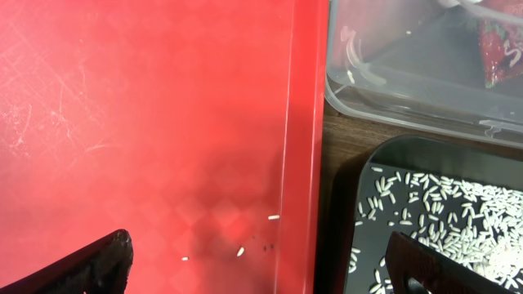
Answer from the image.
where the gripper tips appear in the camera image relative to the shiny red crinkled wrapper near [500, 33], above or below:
below
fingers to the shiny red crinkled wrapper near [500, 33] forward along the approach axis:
11.6 cm
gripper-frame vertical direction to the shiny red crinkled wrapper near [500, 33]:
up
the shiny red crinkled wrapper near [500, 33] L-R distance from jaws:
15.6 cm to the right
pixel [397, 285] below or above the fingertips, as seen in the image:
below
